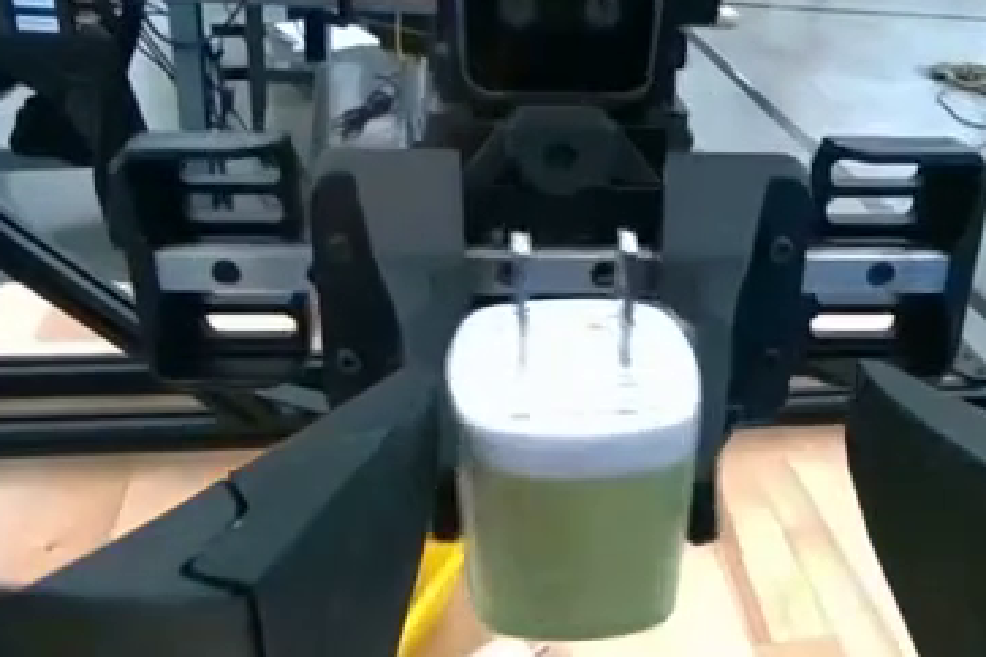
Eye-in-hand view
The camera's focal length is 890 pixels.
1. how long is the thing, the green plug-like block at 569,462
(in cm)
Around 4.2 centimeters.
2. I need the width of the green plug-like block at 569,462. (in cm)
Around 2.8 centimeters.
